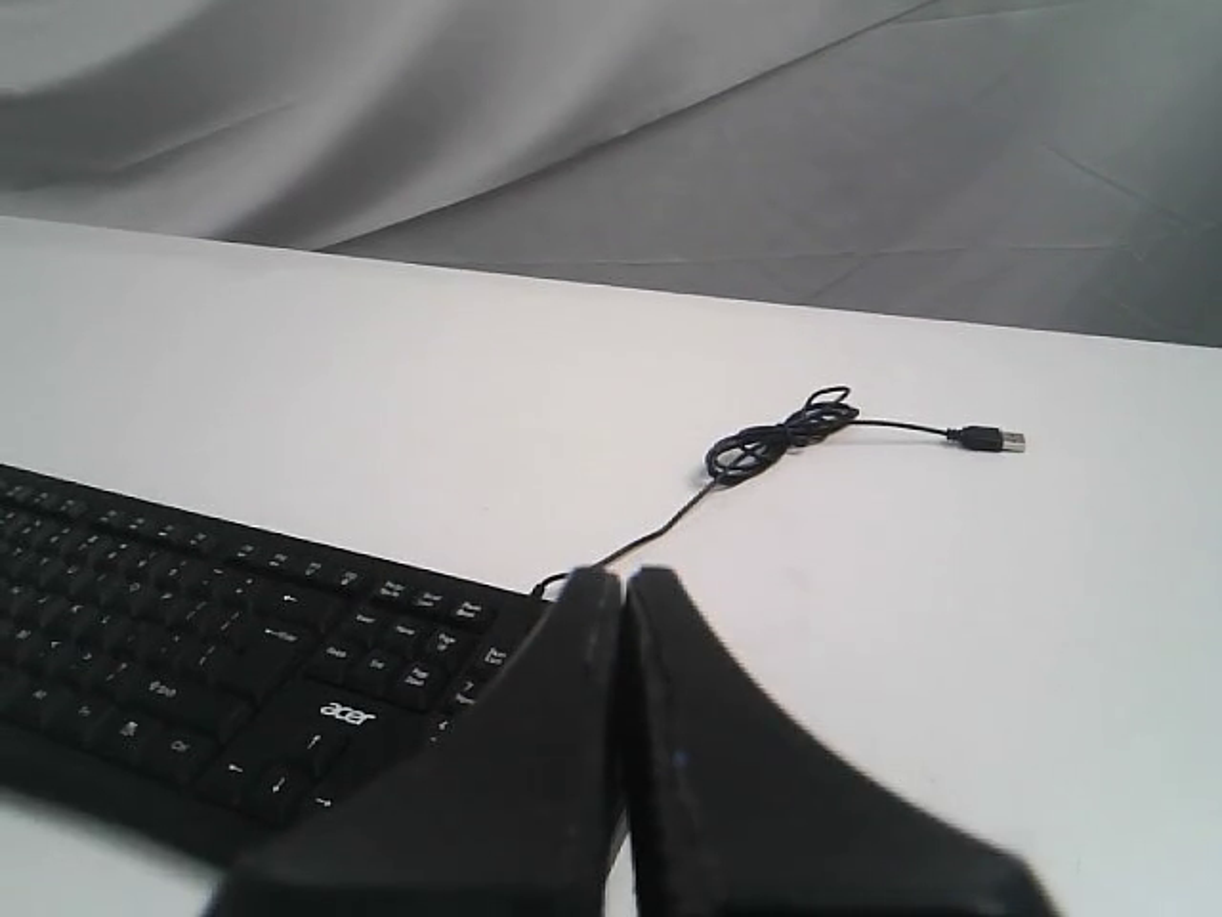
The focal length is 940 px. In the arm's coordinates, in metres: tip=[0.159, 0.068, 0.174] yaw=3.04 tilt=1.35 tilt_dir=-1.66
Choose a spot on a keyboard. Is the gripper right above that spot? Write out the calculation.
Keyboard: at (214, 677)
Where the gripper would land: below the image
Offset right in the image ≈ -0.162 m
Offset up in the image ≈ 0.169 m
Image right, in the arm's axes = (cos(yaw), sin(yaw)) = (cos(3.04), sin(3.04)) = (-0.995, 0.101)
Image up, in the arm's axes = (-sin(yaw), cos(yaw)) = (-0.101, -0.995)
Move = offset right × image right + offset up × image up = -0.162 × (-0.995, 0.101) + 0.169 × (-0.101, -0.995) = (0.144, -0.185) m
Goal = tip + move = (0.159, 0.068) + (0.144, -0.185) = (0.303, -0.117) m
Distance to move = √(0.144² + (-0.185)²) = 0.234 m
Lined up (within 0.02 m)? 0.234 ≥ 0.02, so no
